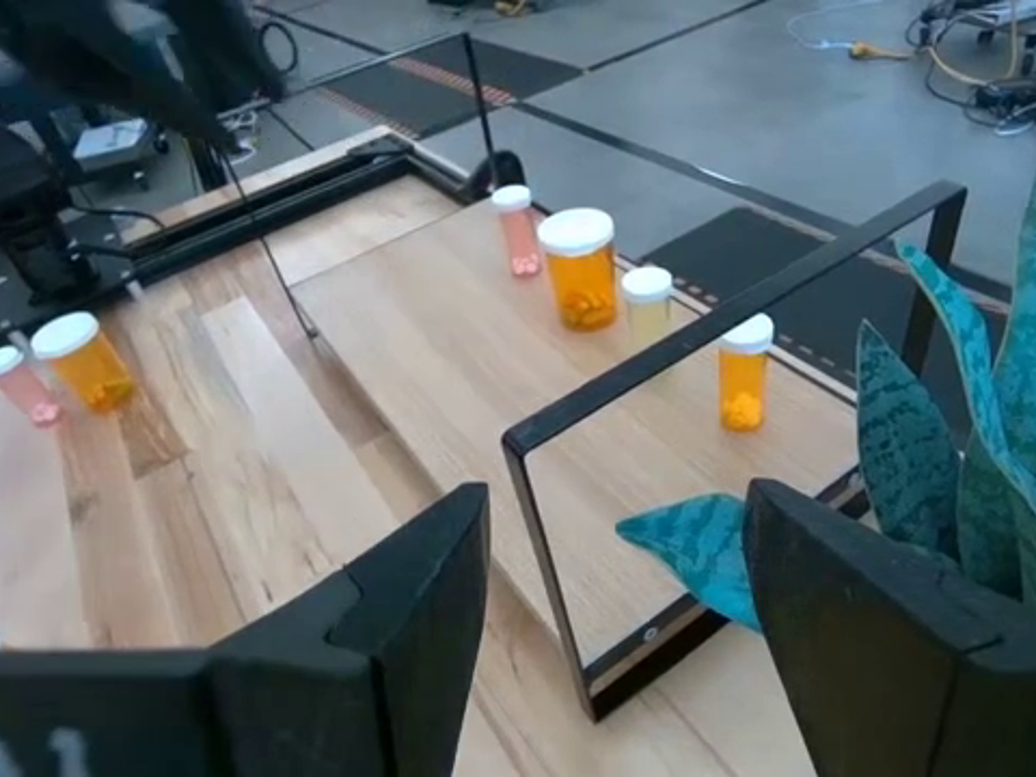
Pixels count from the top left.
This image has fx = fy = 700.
Q: I need the width of the small orange bottle @ <74, 346>.
A: 4.2 cm
Q: Quick one: depth of the small pinkish bottle @ <514, 195>?
A: 48.0 cm
Q: How far is the small orange bottle @ <74, 346> from where the picture was taken?
A: 50.5 cm
